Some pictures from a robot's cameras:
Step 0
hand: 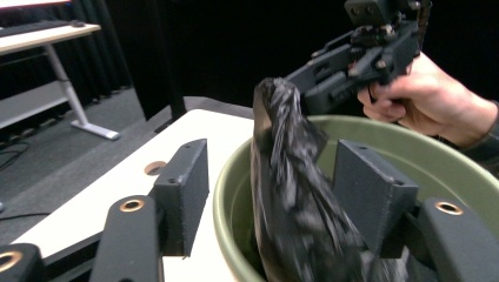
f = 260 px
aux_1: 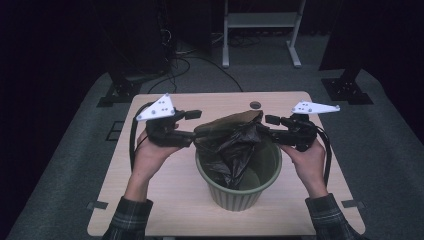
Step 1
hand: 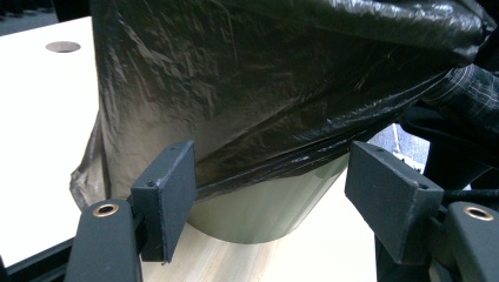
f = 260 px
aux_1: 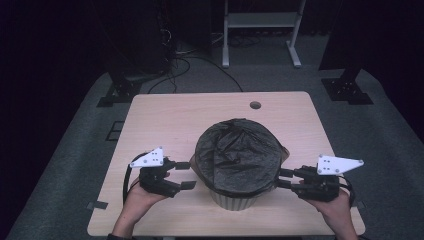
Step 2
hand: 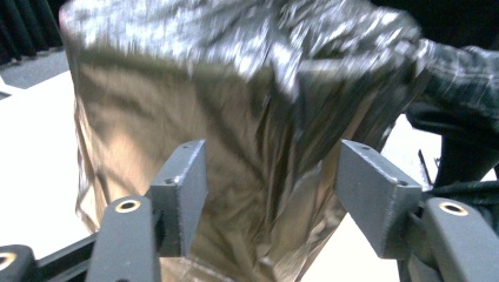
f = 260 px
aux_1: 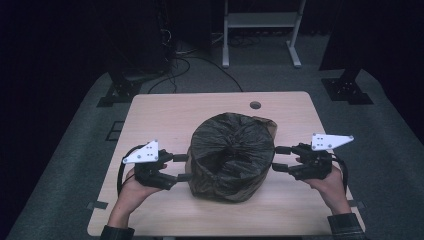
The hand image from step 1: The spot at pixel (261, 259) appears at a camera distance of 21.6 cm.
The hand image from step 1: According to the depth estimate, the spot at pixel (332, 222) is 26.0 cm from the camera.
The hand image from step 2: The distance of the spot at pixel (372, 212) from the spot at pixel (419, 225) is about 1.7 cm.
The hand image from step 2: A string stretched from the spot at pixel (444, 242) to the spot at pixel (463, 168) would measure 57.6 cm.
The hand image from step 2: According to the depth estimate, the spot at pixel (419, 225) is 6.5 cm from the camera.
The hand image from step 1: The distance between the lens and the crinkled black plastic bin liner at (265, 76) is 12.5 cm.
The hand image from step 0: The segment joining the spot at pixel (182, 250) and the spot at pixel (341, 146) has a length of 7.0 cm.
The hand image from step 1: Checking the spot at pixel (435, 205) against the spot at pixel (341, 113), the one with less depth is the spot at pixel (435, 205).
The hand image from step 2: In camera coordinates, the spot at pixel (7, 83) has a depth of 178.0 cm.
